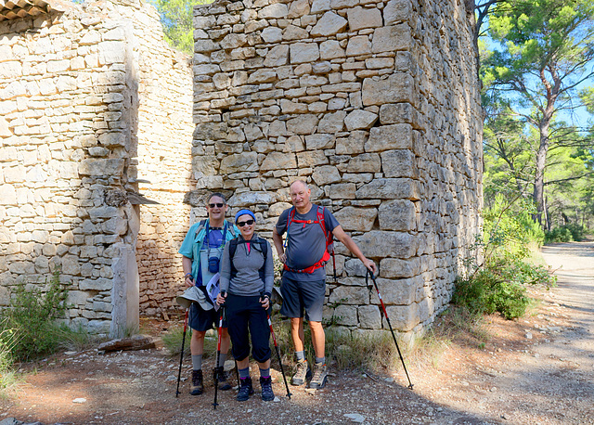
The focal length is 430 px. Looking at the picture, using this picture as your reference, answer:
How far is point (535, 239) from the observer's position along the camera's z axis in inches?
598

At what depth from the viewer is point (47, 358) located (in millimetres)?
5949

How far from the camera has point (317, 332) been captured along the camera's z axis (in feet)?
13.6

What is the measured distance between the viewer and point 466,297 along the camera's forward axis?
6750mm

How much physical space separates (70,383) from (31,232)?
330 cm

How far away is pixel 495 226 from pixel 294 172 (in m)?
5.43

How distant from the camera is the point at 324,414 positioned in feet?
11.8

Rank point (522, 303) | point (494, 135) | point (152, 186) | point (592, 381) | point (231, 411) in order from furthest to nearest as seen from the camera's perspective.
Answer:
point (494, 135), point (152, 186), point (522, 303), point (592, 381), point (231, 411)

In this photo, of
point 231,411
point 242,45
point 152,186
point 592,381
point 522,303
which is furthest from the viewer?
point 152,186

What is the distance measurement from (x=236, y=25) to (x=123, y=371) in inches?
180

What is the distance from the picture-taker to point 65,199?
688 centimetres

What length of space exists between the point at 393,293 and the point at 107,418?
298 centimetres

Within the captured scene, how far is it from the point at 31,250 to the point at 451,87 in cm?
741

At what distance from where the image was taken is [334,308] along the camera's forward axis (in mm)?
4918

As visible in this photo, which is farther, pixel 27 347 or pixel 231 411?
pixel 27 347

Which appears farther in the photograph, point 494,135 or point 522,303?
point 494,135

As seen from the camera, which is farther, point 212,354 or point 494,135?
point 494,135

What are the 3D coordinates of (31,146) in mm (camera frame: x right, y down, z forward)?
(-4383, -1094, 7074)

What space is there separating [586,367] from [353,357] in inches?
106

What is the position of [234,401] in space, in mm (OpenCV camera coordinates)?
(-567, 1709, 3883)

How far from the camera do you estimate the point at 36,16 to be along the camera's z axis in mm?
7129

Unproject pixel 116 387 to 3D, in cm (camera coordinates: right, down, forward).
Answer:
(-190, 184, 451)

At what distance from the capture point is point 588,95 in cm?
1841
